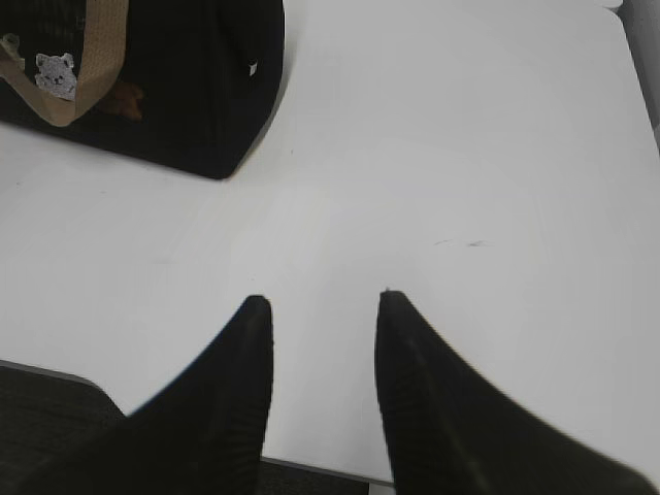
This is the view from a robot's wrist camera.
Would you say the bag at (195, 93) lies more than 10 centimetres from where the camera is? yes
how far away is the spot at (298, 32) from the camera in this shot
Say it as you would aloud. fifty-two centimetres
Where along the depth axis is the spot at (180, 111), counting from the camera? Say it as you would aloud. thirty-six centimetres
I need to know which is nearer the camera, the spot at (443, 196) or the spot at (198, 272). the spot at (198, 272)
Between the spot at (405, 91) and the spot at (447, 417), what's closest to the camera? the spot at (447, 417)
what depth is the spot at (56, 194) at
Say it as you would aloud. thirty-nine centimetres
